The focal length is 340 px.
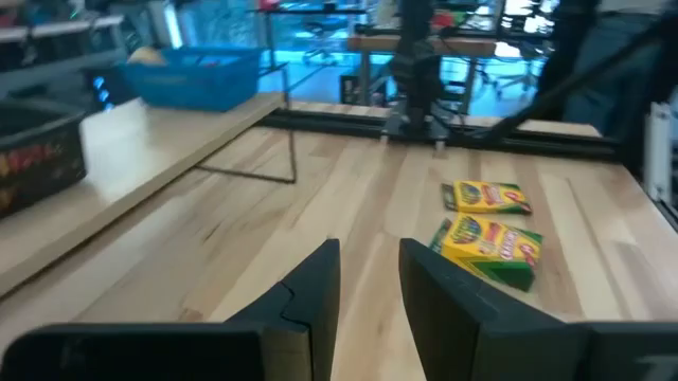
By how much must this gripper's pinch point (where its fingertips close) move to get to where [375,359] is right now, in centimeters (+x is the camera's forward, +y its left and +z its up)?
(18.9, -2.0, -12.6)

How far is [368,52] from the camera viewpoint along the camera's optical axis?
1.88 metres

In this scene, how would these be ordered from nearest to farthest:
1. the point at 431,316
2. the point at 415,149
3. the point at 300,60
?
1. the point at 431,316
2. the point at 415,149
3. the point at 300,60

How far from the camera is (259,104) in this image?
1.468 feet

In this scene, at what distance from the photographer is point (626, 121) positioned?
22.06 inches

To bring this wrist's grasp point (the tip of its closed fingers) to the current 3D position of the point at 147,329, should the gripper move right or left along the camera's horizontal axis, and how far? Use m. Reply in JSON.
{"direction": "left", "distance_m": 0.030}

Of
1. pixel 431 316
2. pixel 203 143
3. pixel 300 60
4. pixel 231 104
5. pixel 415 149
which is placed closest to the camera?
pixel 431 316

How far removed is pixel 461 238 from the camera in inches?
15.35

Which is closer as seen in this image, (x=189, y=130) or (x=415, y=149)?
(x=189, y=130)

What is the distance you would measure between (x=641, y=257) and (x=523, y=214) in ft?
0.43

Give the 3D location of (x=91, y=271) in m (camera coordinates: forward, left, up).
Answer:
(0.399, 0.293, -0.092)

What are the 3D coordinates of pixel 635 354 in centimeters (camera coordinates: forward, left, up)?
(3.6, -3.1, -1.7)

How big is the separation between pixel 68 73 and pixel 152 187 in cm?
375.3

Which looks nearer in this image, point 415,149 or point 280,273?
point 280,273

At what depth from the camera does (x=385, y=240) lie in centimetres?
43.3

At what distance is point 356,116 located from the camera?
0.76 m

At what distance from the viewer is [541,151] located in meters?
0.62

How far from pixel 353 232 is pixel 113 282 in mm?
284

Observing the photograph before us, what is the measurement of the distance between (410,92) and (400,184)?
19.8cm

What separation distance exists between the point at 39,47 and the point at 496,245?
385.4 centimetres

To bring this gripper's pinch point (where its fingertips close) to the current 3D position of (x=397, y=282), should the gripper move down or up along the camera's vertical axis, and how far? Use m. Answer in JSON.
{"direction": "down", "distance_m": 0.078}

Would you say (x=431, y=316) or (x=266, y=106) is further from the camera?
(x=266, y=106)

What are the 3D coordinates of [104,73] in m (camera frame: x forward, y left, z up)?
(3.129, 2.182, 1.108)

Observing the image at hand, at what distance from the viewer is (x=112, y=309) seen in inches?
13.80

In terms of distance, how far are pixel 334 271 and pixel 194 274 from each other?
0.36 m

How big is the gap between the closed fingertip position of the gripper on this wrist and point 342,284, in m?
0.28

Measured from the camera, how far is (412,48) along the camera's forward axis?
0.59 m
